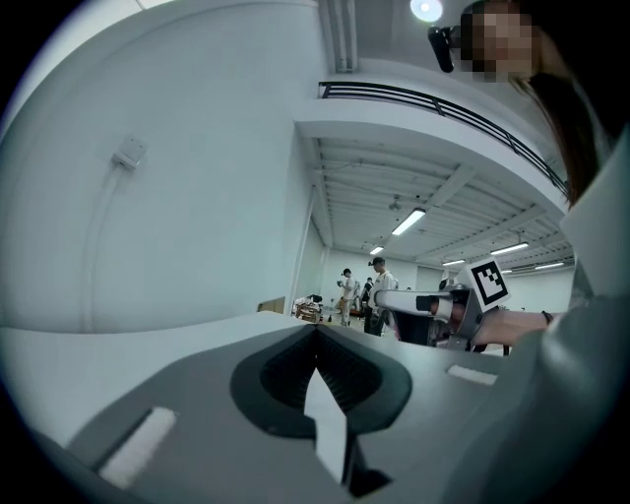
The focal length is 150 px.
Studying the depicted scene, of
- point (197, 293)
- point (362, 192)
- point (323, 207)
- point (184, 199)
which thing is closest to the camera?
point (184, 199)

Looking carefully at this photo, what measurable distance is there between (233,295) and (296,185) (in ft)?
4.301

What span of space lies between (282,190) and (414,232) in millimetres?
3749

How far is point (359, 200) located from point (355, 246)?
220.7cm

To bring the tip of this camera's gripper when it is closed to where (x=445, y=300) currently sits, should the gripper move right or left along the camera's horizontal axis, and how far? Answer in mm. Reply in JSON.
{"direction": "right", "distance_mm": 169}

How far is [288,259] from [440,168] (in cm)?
234.1

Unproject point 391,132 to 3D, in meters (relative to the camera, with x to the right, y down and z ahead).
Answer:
(0.696, -1.082, 1.055)

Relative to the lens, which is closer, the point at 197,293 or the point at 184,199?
the point at 184,199

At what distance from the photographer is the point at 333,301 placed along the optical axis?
15.368 feet

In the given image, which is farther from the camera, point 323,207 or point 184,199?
point 323,207

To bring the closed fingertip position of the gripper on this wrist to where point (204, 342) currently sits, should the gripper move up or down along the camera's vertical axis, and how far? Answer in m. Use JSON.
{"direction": "down", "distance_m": 0.242}

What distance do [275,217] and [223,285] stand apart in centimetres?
71.3

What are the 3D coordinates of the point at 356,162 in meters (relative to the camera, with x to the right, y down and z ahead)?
(0.588, -1.237, 1.874)

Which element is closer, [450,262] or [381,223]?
[381,223]

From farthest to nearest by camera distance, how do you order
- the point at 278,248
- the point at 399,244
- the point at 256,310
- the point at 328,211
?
the point at 399,244 → the point at 328,211 → the point at 278,248 → the point at 256,310

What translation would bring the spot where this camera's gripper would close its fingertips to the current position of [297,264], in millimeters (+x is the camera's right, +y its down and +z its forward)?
(-249, 139, 1935)

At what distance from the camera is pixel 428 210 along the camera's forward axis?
86.96 inches

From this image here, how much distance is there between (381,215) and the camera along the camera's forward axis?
10.251ft

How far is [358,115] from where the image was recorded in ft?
3.483

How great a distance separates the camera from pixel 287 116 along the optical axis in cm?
103.6

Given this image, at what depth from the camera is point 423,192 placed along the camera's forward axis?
203.6 centimetres

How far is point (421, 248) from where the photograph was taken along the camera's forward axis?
441.1cm

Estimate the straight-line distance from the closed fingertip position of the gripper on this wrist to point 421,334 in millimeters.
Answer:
190

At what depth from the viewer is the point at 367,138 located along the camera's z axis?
119.3cm

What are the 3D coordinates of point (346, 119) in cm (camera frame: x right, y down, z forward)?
(28.0, -118.9, 107.2)

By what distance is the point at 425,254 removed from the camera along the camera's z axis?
4474 mm

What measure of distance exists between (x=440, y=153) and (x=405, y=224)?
1694mm
